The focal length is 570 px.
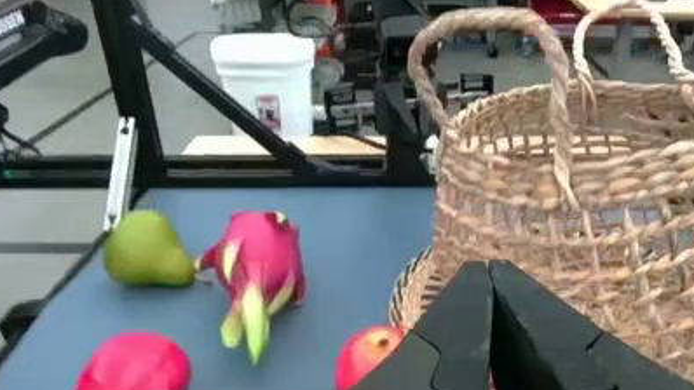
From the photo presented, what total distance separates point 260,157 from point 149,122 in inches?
6.10

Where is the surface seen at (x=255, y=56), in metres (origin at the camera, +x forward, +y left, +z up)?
(2.448, 0.375, 0.585)

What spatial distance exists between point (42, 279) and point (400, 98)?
1.917 meters

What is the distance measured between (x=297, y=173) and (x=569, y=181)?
512mm

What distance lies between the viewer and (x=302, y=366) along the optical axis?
513mm

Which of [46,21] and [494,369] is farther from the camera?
[46,21]

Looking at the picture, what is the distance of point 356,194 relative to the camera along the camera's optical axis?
0.783 m

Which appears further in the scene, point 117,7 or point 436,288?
point 117,7

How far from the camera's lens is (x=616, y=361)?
2.44 inches

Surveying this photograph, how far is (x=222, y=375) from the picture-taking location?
0.514 metres

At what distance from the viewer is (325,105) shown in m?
0.602

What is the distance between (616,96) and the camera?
0.532 metres

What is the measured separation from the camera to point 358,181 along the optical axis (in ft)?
2.619

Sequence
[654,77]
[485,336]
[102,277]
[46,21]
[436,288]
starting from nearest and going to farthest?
[485,336], [436,288], [102,277], [46,21], [654,77]

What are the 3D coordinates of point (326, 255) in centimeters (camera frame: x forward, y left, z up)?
(66.2, 2.0, -6.9)

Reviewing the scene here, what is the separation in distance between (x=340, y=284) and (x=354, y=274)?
0.024 meters

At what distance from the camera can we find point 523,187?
0.359 metres

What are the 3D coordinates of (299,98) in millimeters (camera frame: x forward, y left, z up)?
(2543, 201, 428)

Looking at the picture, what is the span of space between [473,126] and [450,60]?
350.7 cm

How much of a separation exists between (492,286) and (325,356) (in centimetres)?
45.7

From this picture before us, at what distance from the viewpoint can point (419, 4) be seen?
597mm

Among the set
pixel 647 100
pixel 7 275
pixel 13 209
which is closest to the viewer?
pixel 647 100
